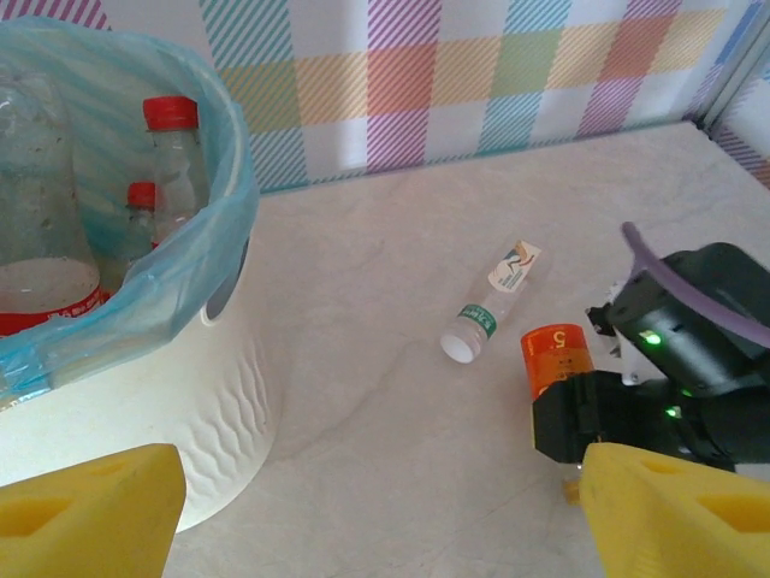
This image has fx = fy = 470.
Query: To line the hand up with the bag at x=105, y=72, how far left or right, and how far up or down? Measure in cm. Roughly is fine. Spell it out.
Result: Left seventeen centimetres / up seven centimetres
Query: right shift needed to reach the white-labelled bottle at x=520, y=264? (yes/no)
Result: Yes
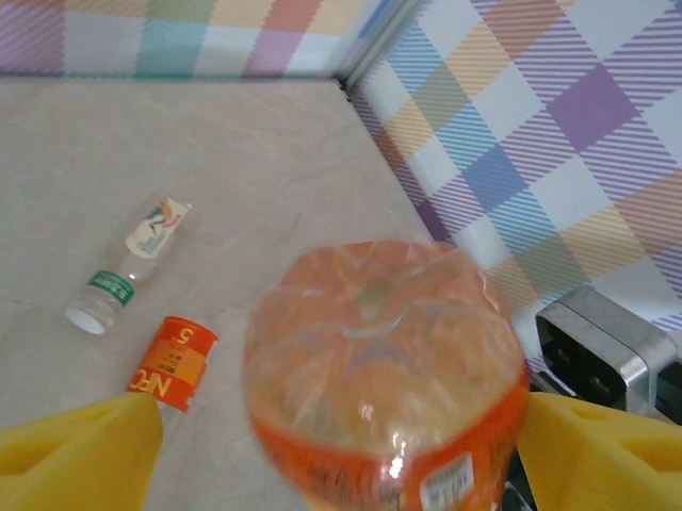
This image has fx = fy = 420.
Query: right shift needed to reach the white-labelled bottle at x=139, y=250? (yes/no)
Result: No
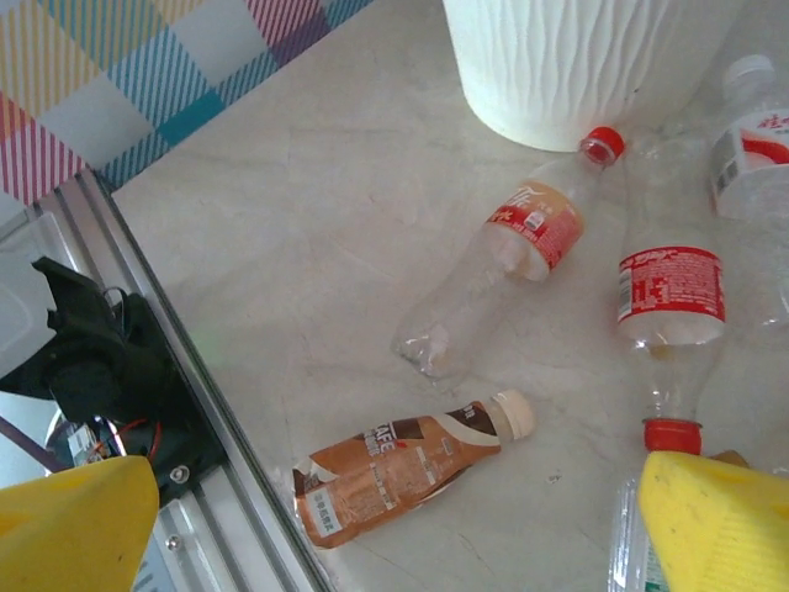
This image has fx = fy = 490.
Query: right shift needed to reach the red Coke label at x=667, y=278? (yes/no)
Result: Yes
